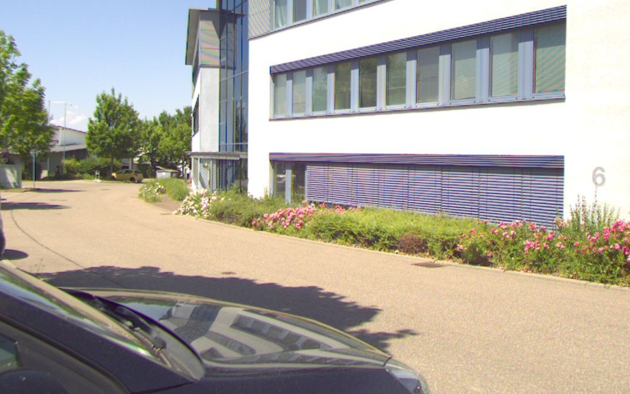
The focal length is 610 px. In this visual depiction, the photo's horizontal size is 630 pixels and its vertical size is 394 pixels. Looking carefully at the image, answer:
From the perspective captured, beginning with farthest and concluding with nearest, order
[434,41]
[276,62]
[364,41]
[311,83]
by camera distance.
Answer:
[276,62] > [311,83] > [364,41] > [434,41]

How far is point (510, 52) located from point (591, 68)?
230cm

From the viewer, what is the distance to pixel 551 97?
1371 centimetres

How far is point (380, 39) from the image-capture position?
18.0 metres

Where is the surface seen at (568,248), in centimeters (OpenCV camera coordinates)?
(410, 80, 995)

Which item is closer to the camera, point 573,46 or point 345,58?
point 573,46

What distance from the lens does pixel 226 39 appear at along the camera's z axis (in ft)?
99.6

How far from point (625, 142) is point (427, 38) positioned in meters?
6.12

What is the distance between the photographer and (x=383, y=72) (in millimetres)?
18268

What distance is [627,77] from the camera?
1234 centimetres

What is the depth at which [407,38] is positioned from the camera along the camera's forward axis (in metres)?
17.2

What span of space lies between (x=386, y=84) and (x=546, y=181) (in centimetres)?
594

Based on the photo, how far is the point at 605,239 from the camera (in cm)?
921

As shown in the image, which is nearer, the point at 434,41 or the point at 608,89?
the point at 608,89

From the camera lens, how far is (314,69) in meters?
21.1

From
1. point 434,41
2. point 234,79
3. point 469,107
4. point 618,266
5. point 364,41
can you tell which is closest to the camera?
point 618,266

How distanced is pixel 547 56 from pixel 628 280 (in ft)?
22.1

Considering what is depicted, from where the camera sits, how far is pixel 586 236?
9737mm

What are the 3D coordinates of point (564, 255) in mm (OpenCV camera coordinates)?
(4061, 895, 10018)

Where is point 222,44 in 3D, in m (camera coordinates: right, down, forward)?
(-4.93, -7.81, 31.86)

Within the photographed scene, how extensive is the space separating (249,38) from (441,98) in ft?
33.9

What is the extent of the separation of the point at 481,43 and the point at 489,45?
260 millimetres

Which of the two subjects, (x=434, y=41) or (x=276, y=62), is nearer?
(x=434, y=41)
